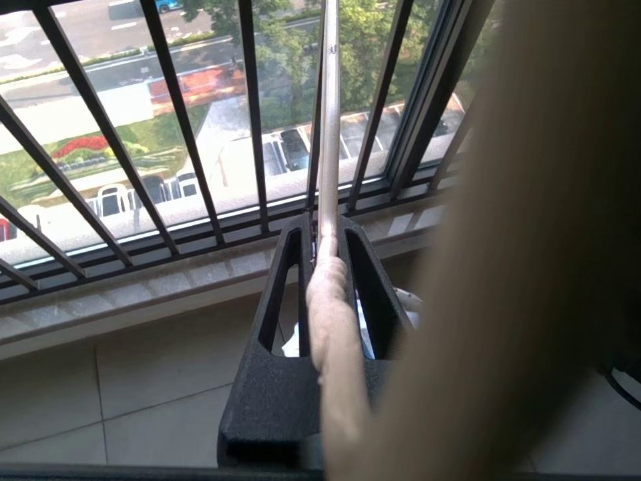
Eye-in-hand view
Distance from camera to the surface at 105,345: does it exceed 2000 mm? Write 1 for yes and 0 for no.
0
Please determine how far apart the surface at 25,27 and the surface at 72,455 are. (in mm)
I get 1016 mm.
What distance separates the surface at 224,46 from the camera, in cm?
About 57.4 cm from the camera.
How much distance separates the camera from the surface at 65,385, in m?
The surface at 65,385 sits about 1.087 m away.
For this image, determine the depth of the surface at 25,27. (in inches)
I'd say 18.6 in.
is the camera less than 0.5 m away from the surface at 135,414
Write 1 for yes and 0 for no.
0
